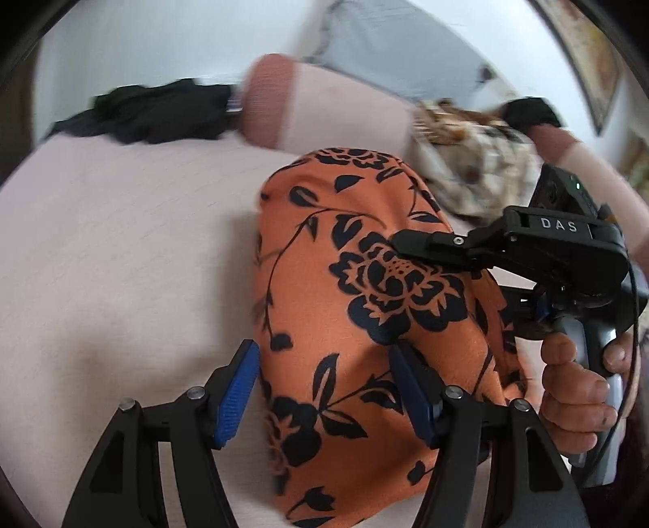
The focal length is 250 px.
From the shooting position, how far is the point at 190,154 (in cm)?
32.4

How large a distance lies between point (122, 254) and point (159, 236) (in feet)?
0.142

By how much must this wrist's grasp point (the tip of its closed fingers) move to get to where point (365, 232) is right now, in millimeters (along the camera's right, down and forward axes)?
(25, -62, 14)

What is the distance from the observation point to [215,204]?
0.868 feet

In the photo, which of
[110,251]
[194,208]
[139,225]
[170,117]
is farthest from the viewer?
[170,117]

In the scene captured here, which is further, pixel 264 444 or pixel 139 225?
pixel 139 225

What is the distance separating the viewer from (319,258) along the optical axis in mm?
137

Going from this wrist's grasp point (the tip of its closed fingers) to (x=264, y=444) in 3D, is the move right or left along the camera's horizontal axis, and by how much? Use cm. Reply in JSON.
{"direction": "left", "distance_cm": 3.5}

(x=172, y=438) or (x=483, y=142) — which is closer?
(x=172, y=438)

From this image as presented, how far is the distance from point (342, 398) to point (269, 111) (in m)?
0.529

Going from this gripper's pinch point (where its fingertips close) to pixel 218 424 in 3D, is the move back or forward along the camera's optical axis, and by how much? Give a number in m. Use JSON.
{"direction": "back", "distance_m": 0.067}

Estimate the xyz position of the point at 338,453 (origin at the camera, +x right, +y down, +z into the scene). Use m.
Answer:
(0.007, 0.074, 0.086)

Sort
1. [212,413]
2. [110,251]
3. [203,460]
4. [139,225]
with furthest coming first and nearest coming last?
[139,225]
[110,251]
[212,413]
[203,460]

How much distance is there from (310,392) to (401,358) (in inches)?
1.67

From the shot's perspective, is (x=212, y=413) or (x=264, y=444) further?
(x=264, y=444)

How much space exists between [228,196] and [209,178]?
0.054 metres

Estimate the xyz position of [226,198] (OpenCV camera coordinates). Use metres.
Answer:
(-0.118, -0.098, 0.279)

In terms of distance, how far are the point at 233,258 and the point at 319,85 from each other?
46.7cm

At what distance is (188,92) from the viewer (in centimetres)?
31.3

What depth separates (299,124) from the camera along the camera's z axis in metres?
0.454

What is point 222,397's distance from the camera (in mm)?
73

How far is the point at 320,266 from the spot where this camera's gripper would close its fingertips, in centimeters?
4.1

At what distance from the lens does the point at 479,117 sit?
0.505 m

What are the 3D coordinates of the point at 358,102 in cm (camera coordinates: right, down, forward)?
(8.2, -40.7, 47.0)

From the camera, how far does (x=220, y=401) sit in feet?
0.234

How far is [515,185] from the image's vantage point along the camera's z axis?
17.62 inches

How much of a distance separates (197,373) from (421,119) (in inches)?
27.37
